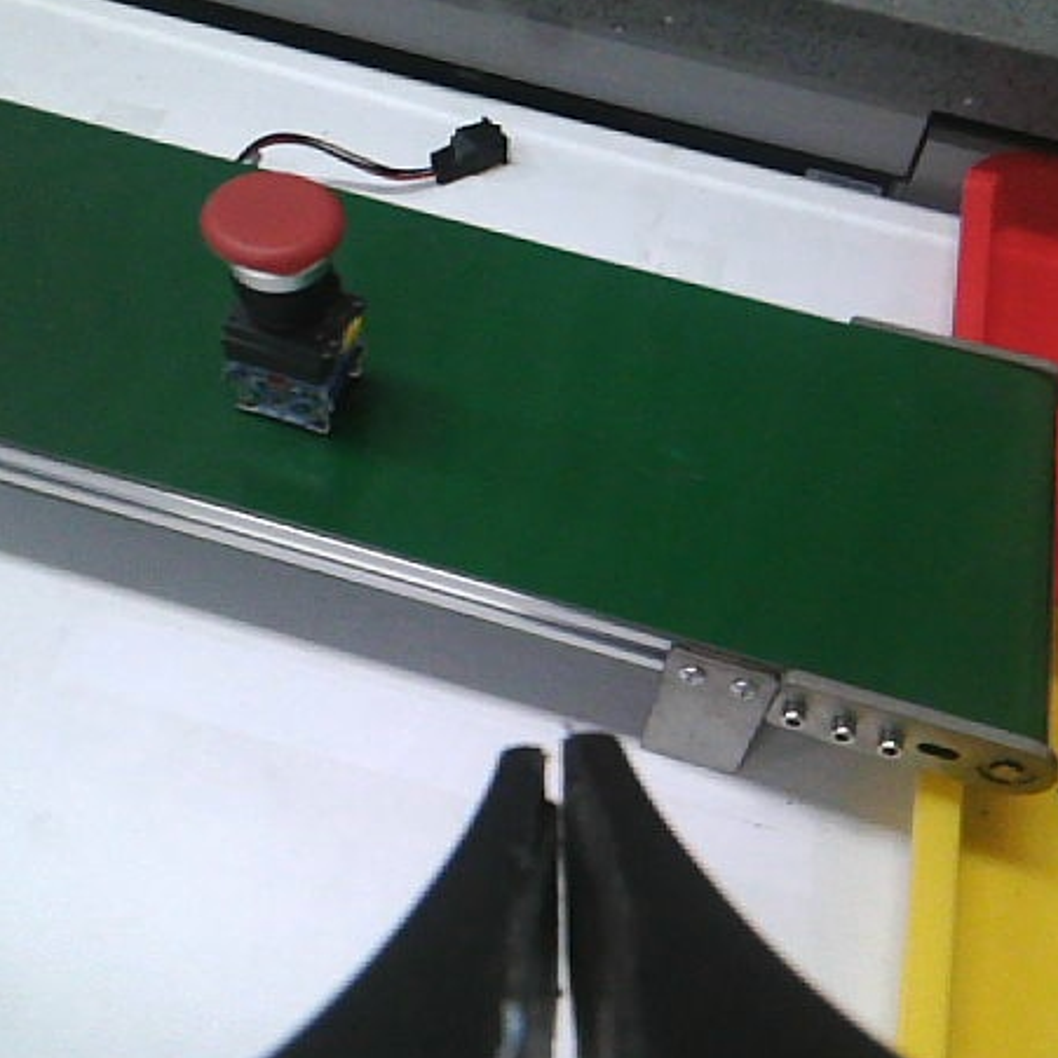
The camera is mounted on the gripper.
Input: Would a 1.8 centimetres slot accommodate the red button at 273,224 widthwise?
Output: no
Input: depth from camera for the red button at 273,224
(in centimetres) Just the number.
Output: 32.1
